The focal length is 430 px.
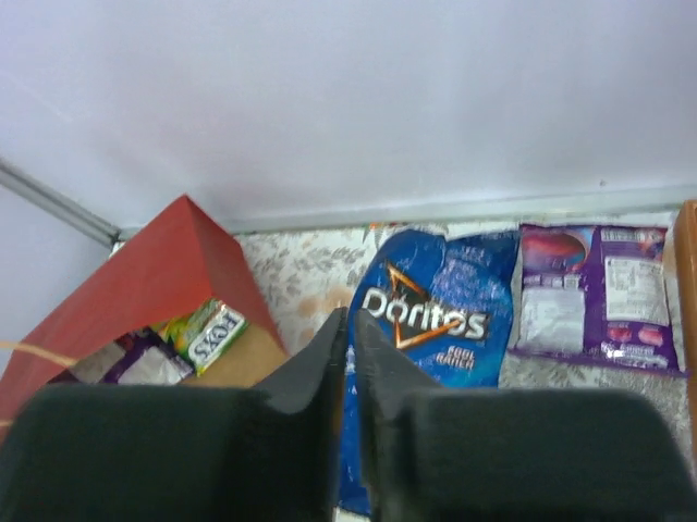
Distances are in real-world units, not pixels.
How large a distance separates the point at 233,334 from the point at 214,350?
3.4cm

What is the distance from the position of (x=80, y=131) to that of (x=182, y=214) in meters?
0.186

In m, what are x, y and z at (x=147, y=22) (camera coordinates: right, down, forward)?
(-0.184, -0.219, 0.378)

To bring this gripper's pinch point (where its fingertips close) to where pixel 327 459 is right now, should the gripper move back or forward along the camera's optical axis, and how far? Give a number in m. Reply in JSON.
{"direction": "back", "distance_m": 0.094}

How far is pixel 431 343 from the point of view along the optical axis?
433 millimetres

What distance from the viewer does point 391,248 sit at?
483 millimetres

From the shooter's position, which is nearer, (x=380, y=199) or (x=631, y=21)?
(x=631, y=21)

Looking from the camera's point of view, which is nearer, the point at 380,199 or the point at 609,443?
the point at 609,443

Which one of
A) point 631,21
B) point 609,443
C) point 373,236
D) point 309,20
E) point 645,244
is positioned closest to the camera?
point 609,443

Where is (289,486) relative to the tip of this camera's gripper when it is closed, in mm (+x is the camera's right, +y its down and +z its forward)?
(-6, 4, -106)

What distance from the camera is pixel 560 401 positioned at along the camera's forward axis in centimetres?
3.4

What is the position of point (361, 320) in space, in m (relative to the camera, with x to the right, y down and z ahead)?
(0.003, 0.017, 0.133)

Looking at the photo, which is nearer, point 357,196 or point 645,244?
point 645,244

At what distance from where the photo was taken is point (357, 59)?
37.4 centimetres

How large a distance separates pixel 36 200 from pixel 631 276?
0.853 meters

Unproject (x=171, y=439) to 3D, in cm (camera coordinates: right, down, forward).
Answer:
(-1.4, 1.3, 3.2)

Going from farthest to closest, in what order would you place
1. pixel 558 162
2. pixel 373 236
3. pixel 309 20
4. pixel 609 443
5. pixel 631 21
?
pixel 373 236
pixel 558 162
pixel 309 20
pixel 631 21
pixel 609 443

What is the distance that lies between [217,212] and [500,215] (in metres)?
0.430

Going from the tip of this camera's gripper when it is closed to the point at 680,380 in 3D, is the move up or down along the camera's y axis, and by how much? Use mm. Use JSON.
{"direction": "down", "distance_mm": 77}

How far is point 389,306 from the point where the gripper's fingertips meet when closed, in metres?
0.319

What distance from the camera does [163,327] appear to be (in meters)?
0.548

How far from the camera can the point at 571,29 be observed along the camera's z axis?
0.316 m

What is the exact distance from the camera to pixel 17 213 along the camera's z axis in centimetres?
68.8

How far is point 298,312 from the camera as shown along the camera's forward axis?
1.777 ft

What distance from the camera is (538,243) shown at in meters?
0.429

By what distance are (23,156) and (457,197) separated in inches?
25.18

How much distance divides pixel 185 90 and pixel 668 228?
19.81 inches
